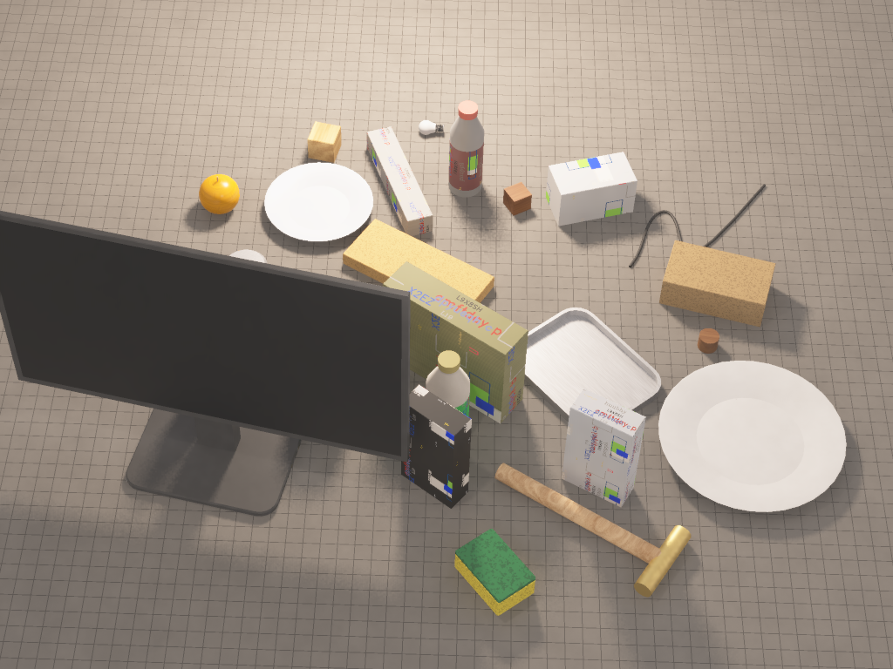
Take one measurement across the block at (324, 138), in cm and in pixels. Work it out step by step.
True size ≈ 5.7 cm
Edge pixels: (321, 159), (327, 124)
Apparent size = √((327 - 321)² + (159 - 124)²) = 36 px
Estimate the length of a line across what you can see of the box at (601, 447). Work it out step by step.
True size ≈ 10.3 cm
Edge pixels: (567, 431), (636, 463)
Apparent size = √((636 - 567)² + (463 - 431)²) = 76 px
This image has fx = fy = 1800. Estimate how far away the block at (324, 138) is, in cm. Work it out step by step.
Distance from the camera = focal length · true size / apparent size = 1800 · 5.7 / 36 = 285.0 cm
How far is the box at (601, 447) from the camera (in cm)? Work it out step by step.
Distance from the camera = focal length · true size / apparent size = 1800 · 10.3 / 76 = 243.9 cm
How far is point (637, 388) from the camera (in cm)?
262.7
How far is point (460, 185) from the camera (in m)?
2.849
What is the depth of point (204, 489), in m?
2.493
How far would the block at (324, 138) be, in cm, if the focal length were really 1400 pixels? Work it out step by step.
Distance from the camera = focal length · true size / apparent size = 1400 · 5.7 / 36 = 221.7 cm
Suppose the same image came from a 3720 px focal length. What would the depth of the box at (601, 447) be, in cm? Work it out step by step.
Distance from the camera = focal length · true size / apparent size = 3720 · 10.3 / 76 = 504.2 cm
